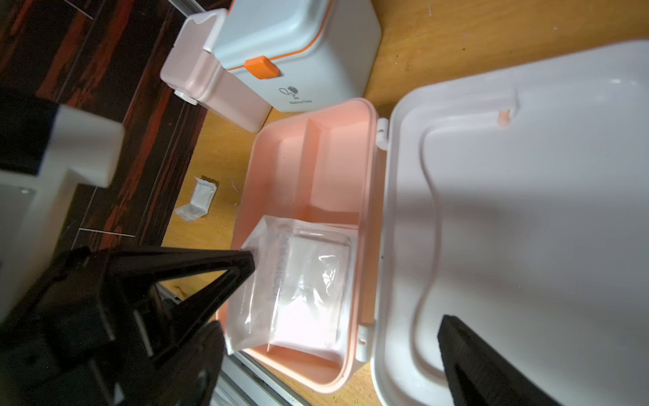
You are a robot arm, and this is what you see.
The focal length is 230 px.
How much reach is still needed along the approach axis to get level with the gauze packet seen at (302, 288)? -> ~6.7 cm
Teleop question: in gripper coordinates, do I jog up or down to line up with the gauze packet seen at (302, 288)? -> down
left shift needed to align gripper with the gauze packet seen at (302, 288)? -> yes
